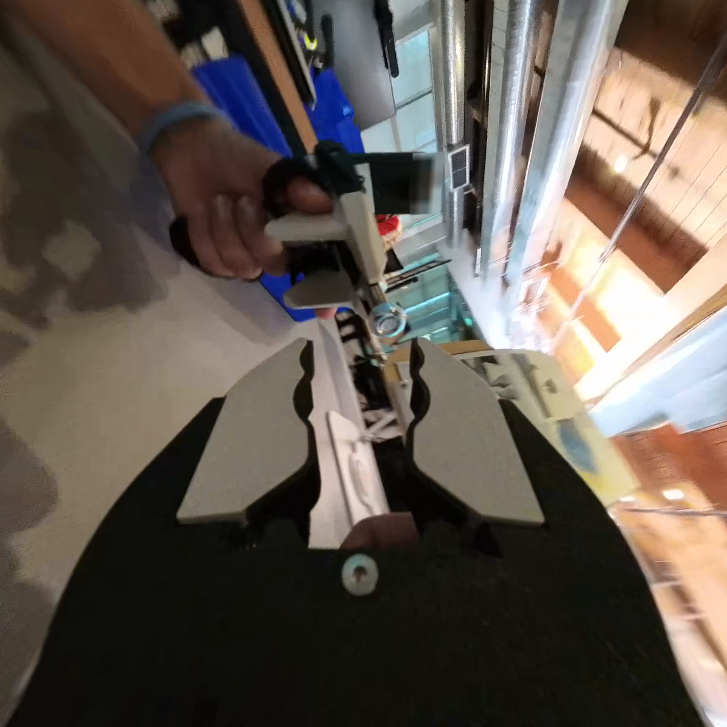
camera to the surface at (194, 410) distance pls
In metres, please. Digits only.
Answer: 0.22
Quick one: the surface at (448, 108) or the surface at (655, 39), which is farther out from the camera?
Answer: surface at (448, 108)
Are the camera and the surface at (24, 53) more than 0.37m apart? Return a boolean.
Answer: False
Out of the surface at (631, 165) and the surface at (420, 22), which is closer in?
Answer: surface at (631, 165)
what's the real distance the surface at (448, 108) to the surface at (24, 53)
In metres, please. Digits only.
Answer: 5.39
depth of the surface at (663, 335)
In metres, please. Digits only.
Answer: 2.52
